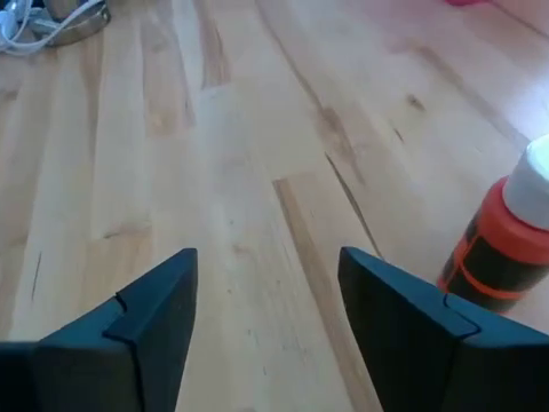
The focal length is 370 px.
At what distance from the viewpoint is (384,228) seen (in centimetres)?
23.2

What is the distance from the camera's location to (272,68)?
0.35 meters

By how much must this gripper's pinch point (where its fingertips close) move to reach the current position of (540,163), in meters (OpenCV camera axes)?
(0.084, -0.031, 0.016)

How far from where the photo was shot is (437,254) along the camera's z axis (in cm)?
21.9

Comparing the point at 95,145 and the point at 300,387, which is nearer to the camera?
the point at 300,387

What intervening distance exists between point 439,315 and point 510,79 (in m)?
0.31

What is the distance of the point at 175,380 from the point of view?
83 millimetres

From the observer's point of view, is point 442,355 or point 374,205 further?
point 374,205

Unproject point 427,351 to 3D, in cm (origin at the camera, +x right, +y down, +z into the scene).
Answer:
(2.7, 2.6, 6.9)

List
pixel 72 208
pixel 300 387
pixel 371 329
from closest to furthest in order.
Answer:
pixel 371 329 < pixel 300 387 < pixel 72 208

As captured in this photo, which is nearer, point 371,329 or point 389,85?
point 371,329

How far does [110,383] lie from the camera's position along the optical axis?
0.161ft

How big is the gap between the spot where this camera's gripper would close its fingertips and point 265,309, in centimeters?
10.3

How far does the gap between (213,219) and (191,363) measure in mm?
92

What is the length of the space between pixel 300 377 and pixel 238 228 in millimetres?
96

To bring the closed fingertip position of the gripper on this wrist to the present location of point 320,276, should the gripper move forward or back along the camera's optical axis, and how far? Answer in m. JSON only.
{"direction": "forward", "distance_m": 0.106}

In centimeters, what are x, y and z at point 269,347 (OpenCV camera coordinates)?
(-0.3, 7.3, 19.3)

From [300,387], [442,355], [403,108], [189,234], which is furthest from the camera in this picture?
[403,108]

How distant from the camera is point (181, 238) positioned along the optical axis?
238 millimetres

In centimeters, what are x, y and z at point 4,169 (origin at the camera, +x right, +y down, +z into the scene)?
(-22.9, -3.1, 29.4)

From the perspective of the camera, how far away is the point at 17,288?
223mm

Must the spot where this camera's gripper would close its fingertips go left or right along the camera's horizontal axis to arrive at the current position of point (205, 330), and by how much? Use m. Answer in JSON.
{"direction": "left", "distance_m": 0.038}

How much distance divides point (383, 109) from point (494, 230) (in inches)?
6.89

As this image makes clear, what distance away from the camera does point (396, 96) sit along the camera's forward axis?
30.7 cm

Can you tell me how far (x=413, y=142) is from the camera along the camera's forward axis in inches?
10.82

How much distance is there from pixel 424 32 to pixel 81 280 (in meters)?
0.36

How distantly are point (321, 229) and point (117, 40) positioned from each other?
13.67 inches
